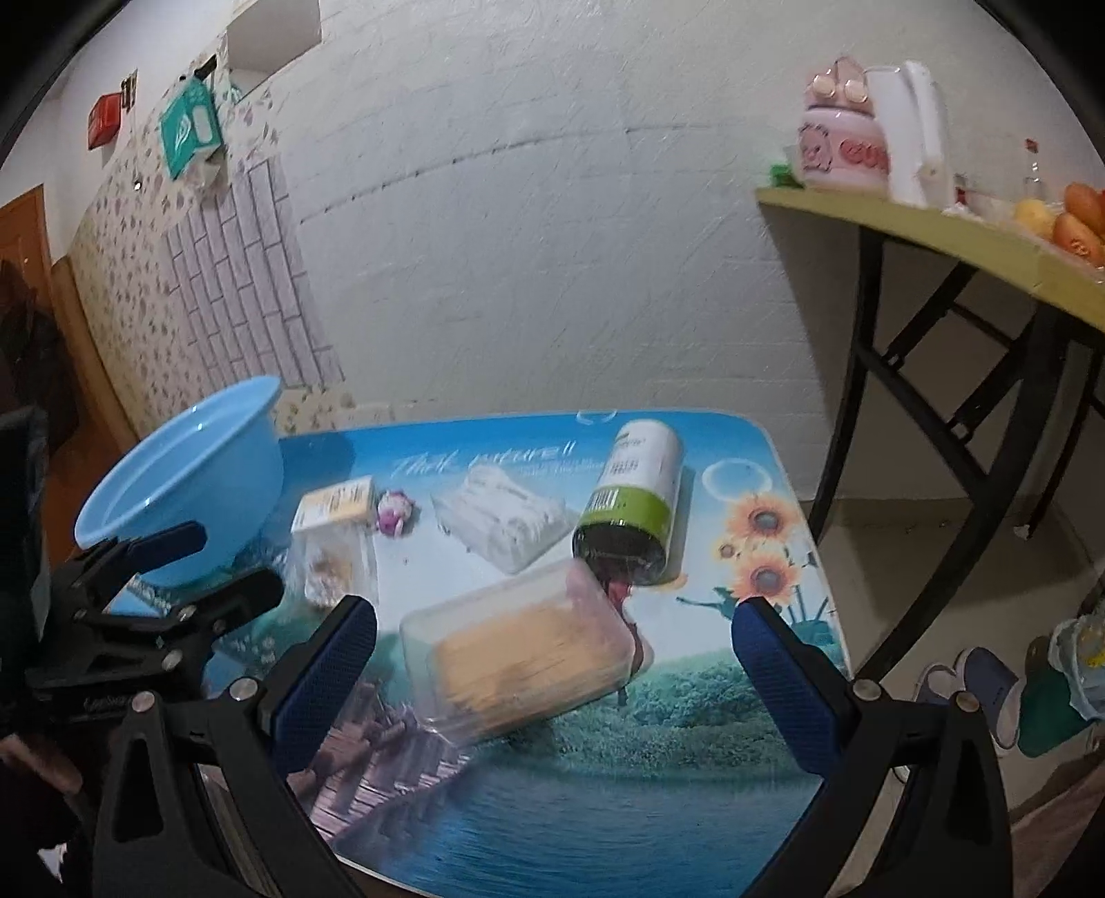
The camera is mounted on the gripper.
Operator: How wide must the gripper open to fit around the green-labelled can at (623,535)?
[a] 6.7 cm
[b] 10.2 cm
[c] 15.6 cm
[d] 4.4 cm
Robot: d
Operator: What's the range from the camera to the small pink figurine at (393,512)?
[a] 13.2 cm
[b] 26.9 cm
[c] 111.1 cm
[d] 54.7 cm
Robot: b
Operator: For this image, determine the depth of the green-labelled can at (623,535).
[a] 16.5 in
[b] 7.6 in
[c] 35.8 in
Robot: b
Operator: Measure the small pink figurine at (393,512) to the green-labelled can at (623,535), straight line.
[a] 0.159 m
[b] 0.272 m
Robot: a
